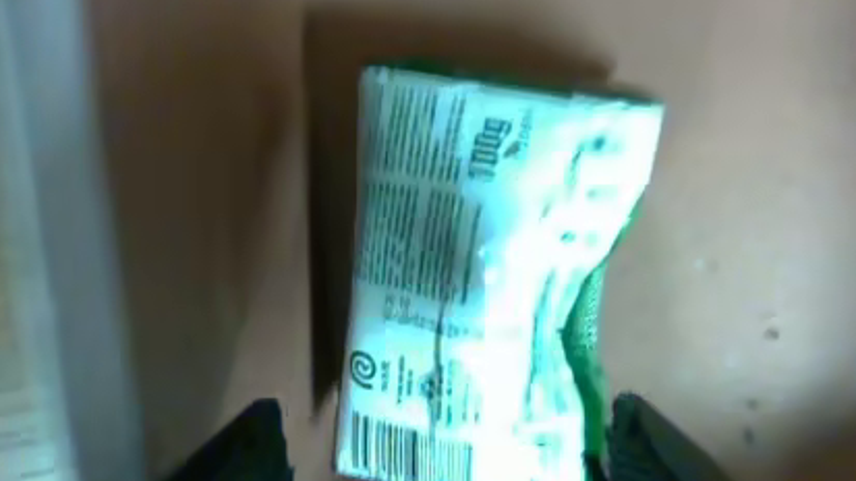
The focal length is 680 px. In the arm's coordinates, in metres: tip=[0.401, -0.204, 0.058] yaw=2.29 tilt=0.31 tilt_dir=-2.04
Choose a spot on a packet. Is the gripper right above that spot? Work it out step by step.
Packet: pixel (483, 307)
Going straight down, the gripper lands at: (467, 347)
Offset right in the picture ≈ 0.002 m
Offset up in the picture ≈ 0.007 m
Picture right, in the arm's axes = (cos(yaw), sin(yaw)) = (cos(2.29), sin(2.29)) = (-0.659, 0.752)
Picture up, in the arm's axes = (-sin(yaw), cos(yaw)) = (-0.752, -0.659)
Move = offset right × picture right + offset up × picture up = 0.002 × (-0.659, 0.752) + 0.007 × (-0.752, -0.659) = (-0.007, -0.003) m
Target = tip + move = (0.401, -0.204) + (-0.007, -0.003) = (0.394, -0.207) m
Length of the move = √((-0.007)² + (-0.003)²) = 0.008 m
Lined up (within 0.02 m)? 0.008 < 0.02, so yes
